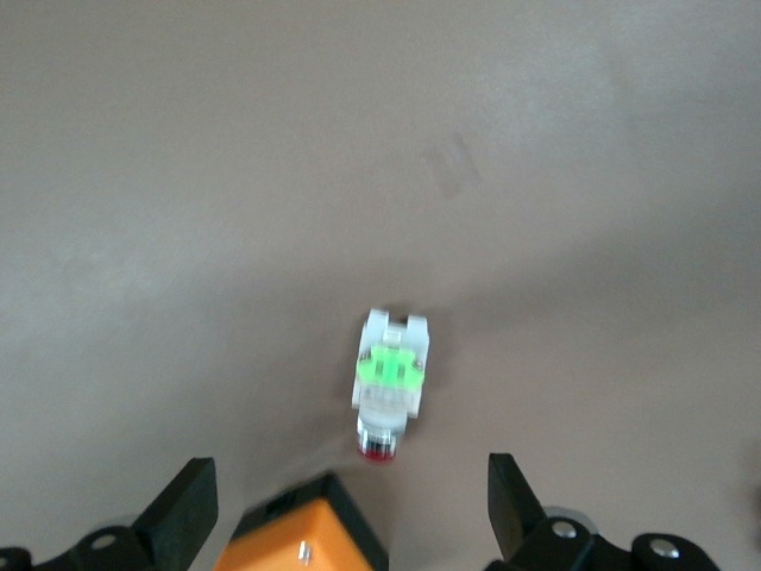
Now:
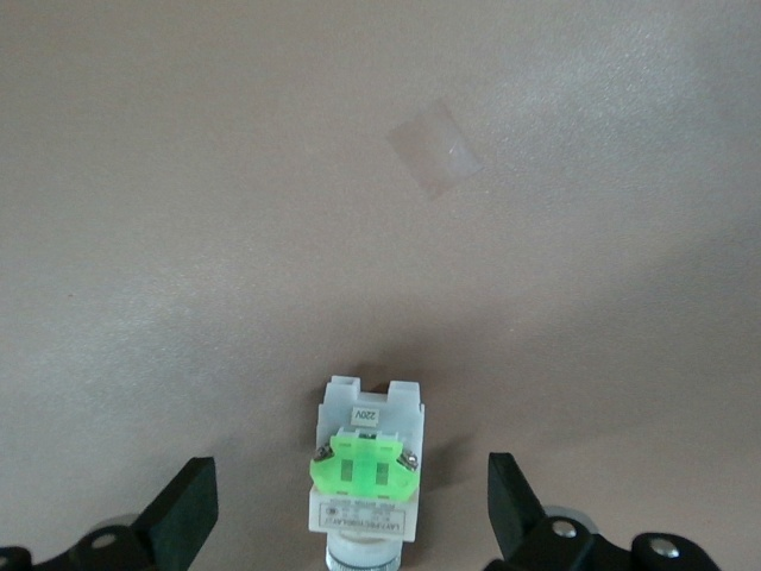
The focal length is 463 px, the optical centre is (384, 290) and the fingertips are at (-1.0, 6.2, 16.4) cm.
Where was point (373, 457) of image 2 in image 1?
[396, 361]
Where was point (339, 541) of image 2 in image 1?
[368, 411]
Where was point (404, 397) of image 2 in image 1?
[417, 326]
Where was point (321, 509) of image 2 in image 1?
[361, 390]
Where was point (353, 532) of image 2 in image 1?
[379, 406]
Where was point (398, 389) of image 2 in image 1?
[414, 321]
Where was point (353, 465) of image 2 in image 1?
[384, 365]
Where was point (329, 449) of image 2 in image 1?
[369, 354]
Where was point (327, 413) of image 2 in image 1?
[368, 331]
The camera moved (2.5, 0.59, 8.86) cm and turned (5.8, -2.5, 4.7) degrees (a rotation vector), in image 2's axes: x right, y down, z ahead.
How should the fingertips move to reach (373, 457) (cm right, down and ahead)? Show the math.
Same point in image 1: (396, 361)
Lens distortion: small
Without the rotation = (396, 361) rotated by (-5.8, 2.5, -4.7) degrees = (425, 408)
Disparity in x = 425 - 373 = 52 px
Pixels from centre = 425 - 384 = 41 px
Depth = (focal length * move right - pixels from centre * move ahead) / disparity = (463 * 2.5 - 41 * 8.86) / 52 = (1157.5 - 363.26) / 52 = 794.24 / 52 = 15.3 cm
Right of the camera = (x - centre x) * depth / focal length = (373 - 384) * 15.3 / 463 = -0.4 cm
Down from the camera = (y - centre y) * depth / focal length = (457 - 290) * 15.3 / 463 = 5.5 cm
From the fingertips = (right, down, depth) - fingertips = (-0.4, 5.5, 15.3) - (-1.0, 6.2, 16.4) = (0.6, -0.7, -1.1) cm
Between the fingers? yes
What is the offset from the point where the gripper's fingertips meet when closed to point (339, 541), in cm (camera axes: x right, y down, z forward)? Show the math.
Same point in image 1: (368, 411)
Lens distortion: small
Without the rotation = (368, 411) rotated by (-5.8, 2.5, -4.7) degrees = (400, 463)
Disparity in y = 463 - 541 = -78 px
Pixels from centre = 463 - 290 = 173 px
Depth = (focal length * move down - pixels from centre * move ahead) / disparity = (463 * 0.59 - 173 * 8.86) / (-78) = (273.17 - 1532.78) / (-78) = -1259.61 / (-78) = 16.1 cm
Right of the camera = (x - centre x) * depth / focal length = (339 - 384) * 16.1 / 463 = -1.6 cm
Down from the camera = (y - centre y) * depth / focal length = (541 - 290) * 16.1 / 463 = 8.7 cm
From the fingertips = (right, down, depth) - fingertips = (-1.6, 8.7, 16.1) - (-1.0, 6.2, 16.4) = (-0.6, 2.5, -0.3) cm
Between the fingers? no
